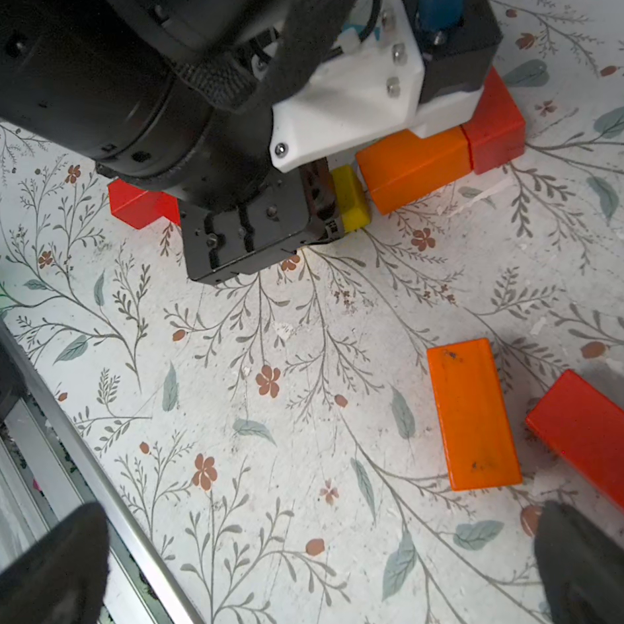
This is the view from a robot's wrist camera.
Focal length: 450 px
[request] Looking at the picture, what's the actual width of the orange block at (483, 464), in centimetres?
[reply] The orange block at (483, 464): about 2.9 cm.
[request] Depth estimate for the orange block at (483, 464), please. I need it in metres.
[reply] Around 0.192 m.
